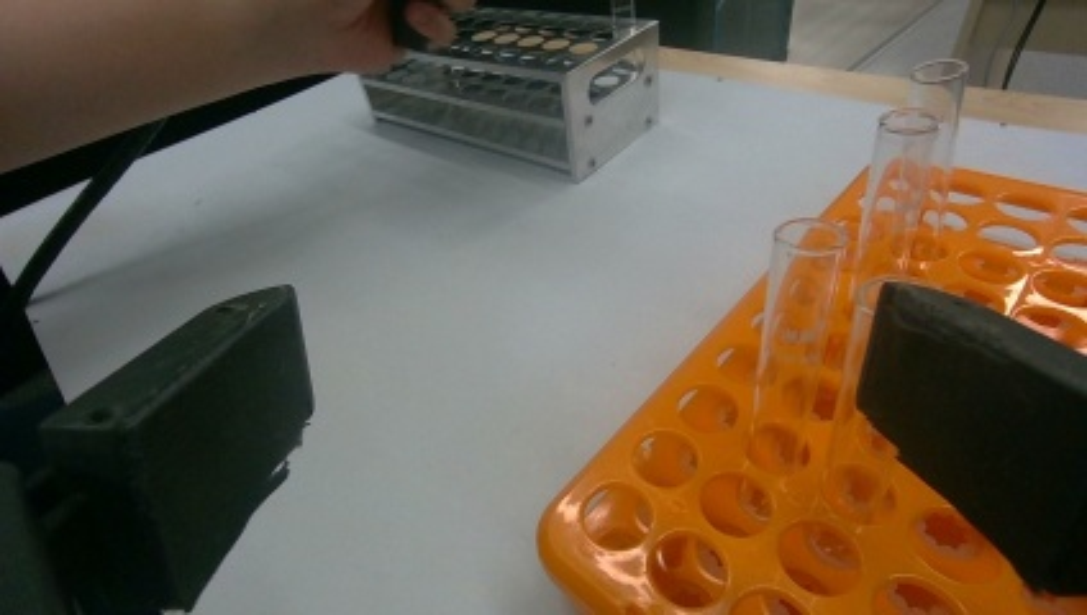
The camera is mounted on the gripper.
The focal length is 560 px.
Input: Is there more horizontal room between the test tube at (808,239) and the left edge of the photo than between it and the right edge?
Output: yes
Input: Nudging the test tube so it sits nearer the image's vertical centre line means moving it which way, right or left?
Output: left
